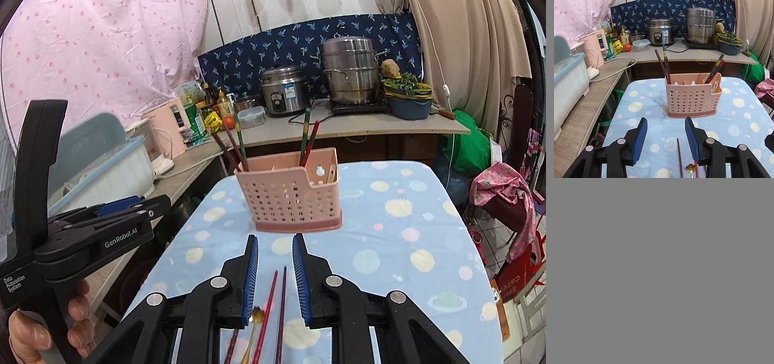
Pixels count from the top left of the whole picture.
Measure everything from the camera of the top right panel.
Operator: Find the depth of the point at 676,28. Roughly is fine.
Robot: 115 centimetres.
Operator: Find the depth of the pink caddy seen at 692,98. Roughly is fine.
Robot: 34 centimetres.
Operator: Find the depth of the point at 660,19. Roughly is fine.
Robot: 86 centimetres.
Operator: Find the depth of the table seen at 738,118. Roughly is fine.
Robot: 35 centimetres.
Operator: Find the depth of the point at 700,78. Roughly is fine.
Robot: 37 centimetres.
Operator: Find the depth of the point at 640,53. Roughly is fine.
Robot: 87 centimetres.
